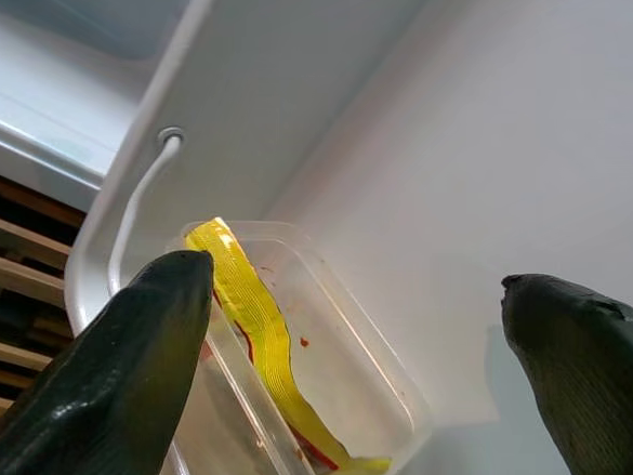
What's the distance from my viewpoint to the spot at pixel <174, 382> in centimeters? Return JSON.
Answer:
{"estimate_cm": 7.6}
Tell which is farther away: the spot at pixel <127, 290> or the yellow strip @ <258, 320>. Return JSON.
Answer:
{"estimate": "yellow strip @ <258, 320>"}
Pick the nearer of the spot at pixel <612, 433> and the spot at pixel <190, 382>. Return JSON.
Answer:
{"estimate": "spot at pixel <612, 433>"}
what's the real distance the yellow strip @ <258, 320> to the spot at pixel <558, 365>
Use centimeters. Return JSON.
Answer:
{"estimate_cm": 7.5}
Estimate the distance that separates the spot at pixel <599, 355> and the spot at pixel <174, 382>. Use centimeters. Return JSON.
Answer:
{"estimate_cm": 7.2}
